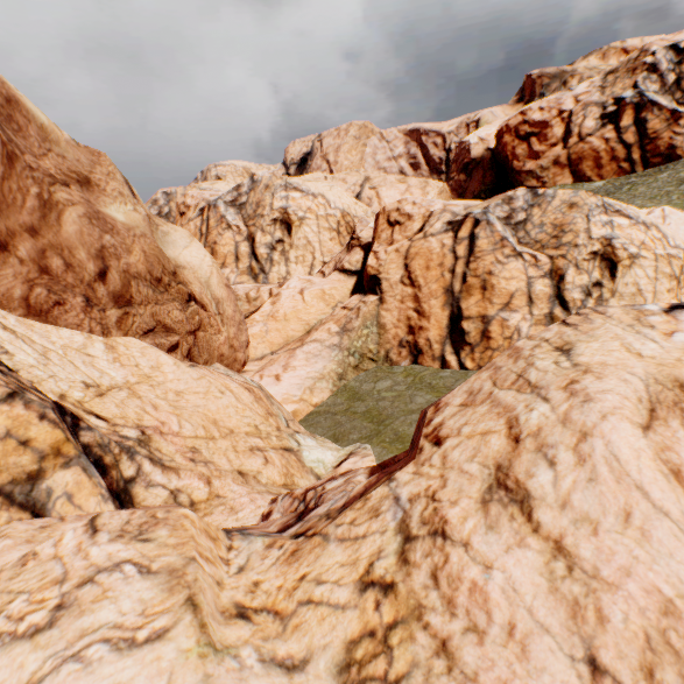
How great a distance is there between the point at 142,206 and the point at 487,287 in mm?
15035

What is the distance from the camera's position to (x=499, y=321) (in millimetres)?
16513

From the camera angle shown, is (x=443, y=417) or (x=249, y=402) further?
(x=249, y=402)

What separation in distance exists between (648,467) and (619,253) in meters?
17.5

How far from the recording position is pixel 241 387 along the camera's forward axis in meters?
12.8

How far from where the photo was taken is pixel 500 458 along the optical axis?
9.53 feet

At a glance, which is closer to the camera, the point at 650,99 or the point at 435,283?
the point at 435,283

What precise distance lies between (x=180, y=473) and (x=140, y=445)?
1.01m

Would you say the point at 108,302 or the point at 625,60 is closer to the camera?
the point at 108,302

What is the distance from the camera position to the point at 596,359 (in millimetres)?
3210

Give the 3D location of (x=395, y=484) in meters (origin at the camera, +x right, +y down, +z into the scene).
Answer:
(0.47, 1.26, 3.26)

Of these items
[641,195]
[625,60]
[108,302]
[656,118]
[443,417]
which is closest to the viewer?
[443,417]

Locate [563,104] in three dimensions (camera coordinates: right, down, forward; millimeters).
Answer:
(29252, -31396, 50717)

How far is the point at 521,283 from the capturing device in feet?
54.1

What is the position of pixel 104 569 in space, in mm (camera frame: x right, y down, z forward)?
(-1686, 1611, 2572)

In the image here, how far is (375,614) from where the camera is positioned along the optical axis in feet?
8.28

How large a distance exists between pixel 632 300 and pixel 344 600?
733 inches

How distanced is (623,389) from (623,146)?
59018 mm

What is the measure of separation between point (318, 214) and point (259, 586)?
34.9m

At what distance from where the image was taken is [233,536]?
3.50 metres

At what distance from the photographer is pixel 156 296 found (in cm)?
1249

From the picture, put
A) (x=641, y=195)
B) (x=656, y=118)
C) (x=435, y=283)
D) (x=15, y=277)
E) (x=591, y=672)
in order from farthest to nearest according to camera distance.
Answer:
(x=656, y=118) → (x=641, y=195) → (x=435, y=283) → (x=15, y=277) → (x=591, y=672)

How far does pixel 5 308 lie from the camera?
813 centimetres
